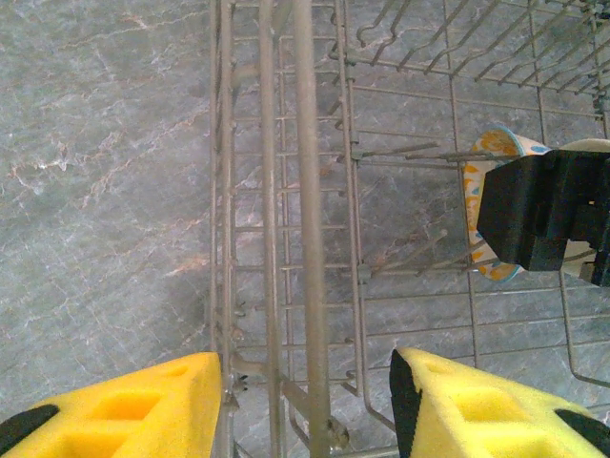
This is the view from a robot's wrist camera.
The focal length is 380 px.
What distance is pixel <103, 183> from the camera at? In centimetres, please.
29.0 cm
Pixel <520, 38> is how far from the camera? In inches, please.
17.4 in
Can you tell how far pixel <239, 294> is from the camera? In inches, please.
12.1 in
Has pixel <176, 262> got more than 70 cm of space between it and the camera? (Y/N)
N
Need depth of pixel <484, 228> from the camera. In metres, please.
0.229 m
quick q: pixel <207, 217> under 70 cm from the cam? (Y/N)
Y
